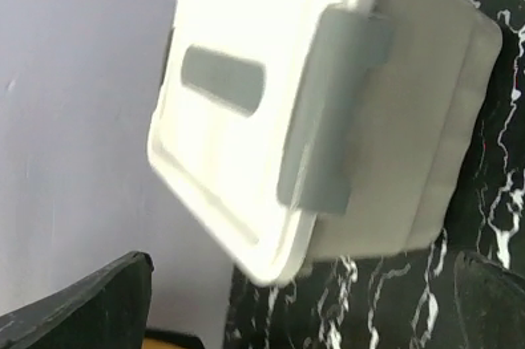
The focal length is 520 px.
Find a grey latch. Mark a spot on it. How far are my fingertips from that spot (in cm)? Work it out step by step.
Where the fingertips would meet: pixel (304, 267), depth ~ 14.9 cm
Grey latch: pixel (351, 44), depth ~ 25.8 cm
Forward = object depth - fingertip depth = 25.8 - 14.9 = 10.9 cm
Right of the fingertips ~ 2.2 cm
Down from the fingertips ~ -9.6 cm
Distance = sqrt(forward**2 + right**2 + down**2) = sqrt(10.9**2 + 2.2**2 + (-9.6)**2) = 14.7 cm
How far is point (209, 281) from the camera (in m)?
0.721
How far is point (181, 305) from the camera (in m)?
0.704
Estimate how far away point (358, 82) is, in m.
0.268
